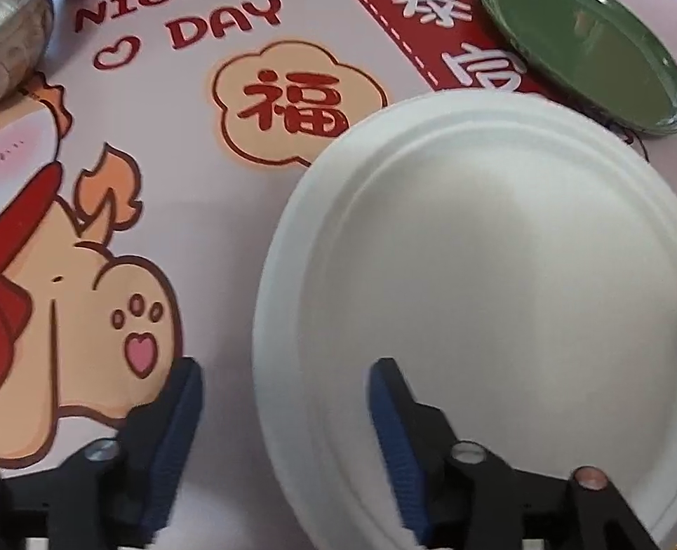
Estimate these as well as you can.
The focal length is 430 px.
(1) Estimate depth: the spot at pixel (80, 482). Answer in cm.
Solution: 5.9 cm.
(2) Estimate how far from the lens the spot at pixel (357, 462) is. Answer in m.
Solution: 0.127 m.
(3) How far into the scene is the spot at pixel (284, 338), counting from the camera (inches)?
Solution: 5.2 in.
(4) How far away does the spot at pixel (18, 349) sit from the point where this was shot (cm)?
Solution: 13.6 cm.
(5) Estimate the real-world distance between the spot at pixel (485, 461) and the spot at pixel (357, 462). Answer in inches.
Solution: 2.5 in.
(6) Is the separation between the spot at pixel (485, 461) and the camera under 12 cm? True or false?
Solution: True.
